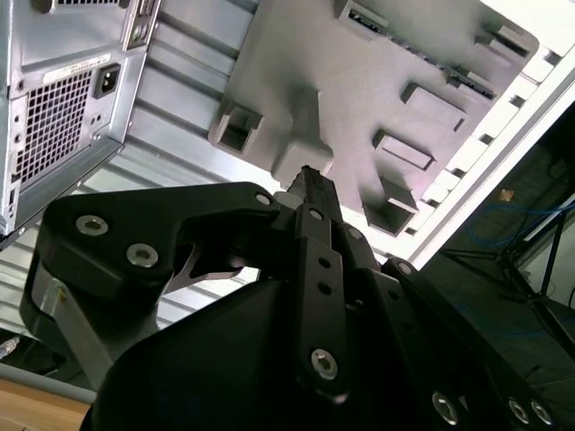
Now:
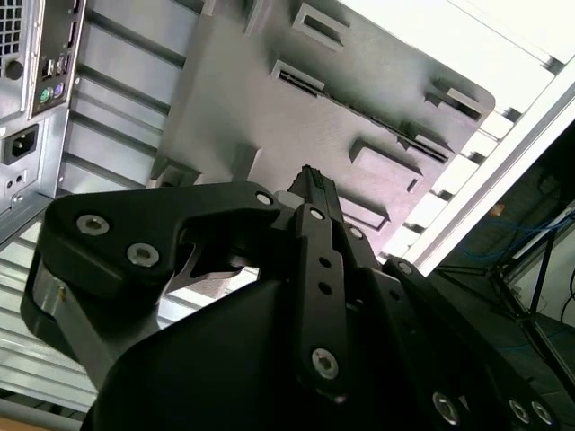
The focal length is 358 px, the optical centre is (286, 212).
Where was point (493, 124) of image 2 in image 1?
[534, 67]
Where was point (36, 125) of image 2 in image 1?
[119, 65]
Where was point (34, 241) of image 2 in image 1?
[96, 189]
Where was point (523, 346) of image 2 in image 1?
[530, 333]
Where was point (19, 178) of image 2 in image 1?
[99, 117]
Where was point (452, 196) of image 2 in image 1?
[492, 139]
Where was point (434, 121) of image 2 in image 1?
[482, 63]
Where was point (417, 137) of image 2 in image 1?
[469, 75]
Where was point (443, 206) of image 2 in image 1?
[482, 151]
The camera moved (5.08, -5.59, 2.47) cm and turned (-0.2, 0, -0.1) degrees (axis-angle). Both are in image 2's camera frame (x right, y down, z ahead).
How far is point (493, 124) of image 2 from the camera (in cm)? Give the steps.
Match in image 1: (534, 67)
Lens distortion: small
Corrected for the turn = (534, 67) rotated by (0.2, 0, 0.1) degrees = (535, 66)
Disparity in y = 66 - 124 = -58 px
Pixels from centre = 66 - 212 = -146 px
Depth = (focal length * move down - pixels from centre * move ahead) / disparity = (358 * (-5.59) - (-146) * 2.47) / (-58) = (-2001.22 - (-360.62)) / (-58) = -1640.6 / (-58) = 28.3 cm
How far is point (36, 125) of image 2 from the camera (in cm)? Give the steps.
Match in image 1: (119, 65)
Lens distortion: small
Corrected for the turn = (119, 65) rotated by (0.2, 0, 0.1) degrees = (119, 63)
Disparity in x = 119 - 36 = 83 px
Pixels from centre = 119 - 286 = -167 px
Depth = (focal length * move right - pixels from centre * move ahead) / disparity = (358 * 5.08 - (-167) * 2.47) / 83 = (1818.64 - (-412.49)) / 83 = 2231.13 / 83 = 26.9 cm
